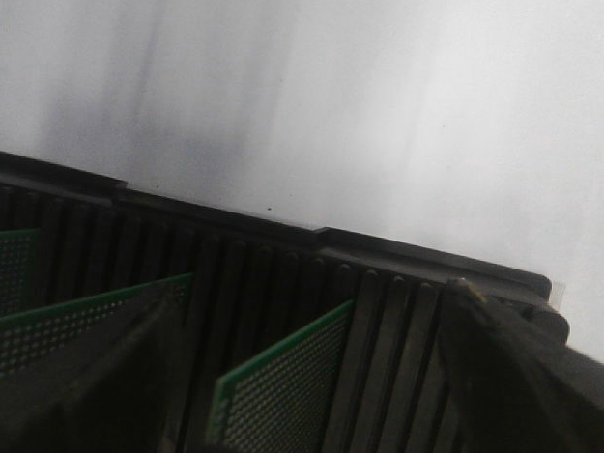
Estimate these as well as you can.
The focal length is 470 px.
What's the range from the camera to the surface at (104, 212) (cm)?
The depth is 16.9 cm.
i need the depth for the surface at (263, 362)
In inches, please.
The depth is 4.4 in.
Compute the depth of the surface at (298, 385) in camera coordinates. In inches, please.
Its depth is about 5.5 in.
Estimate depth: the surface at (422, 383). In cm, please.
Estimated at 16.8 cm.
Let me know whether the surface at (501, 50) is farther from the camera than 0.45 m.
no
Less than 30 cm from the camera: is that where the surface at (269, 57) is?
yes
